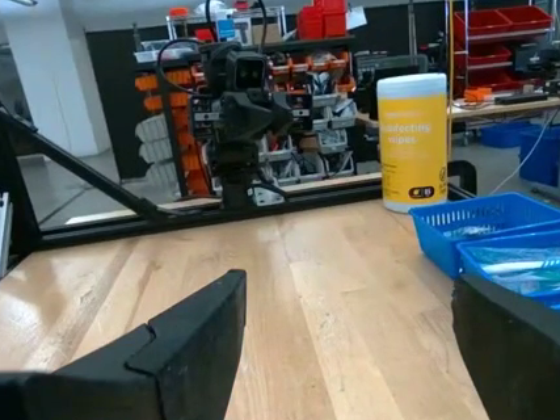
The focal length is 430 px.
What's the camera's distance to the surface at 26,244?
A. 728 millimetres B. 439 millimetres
A
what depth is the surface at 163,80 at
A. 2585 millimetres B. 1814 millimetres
A
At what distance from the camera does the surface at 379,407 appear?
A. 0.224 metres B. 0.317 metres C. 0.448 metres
B
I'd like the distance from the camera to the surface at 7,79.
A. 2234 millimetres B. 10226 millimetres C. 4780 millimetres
C
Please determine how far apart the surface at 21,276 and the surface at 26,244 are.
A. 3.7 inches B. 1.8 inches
A
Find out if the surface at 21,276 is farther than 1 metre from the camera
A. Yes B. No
B
